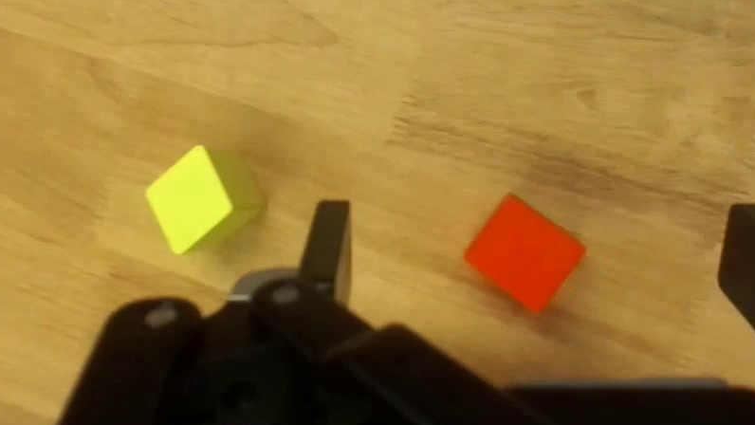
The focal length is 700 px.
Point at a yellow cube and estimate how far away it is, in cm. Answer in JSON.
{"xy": [206, 200], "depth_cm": 25.6}
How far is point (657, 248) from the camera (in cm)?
26.1
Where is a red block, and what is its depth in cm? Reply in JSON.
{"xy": [526, 252], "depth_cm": 24.1}
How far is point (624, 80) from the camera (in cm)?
26.6
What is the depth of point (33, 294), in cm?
30.4
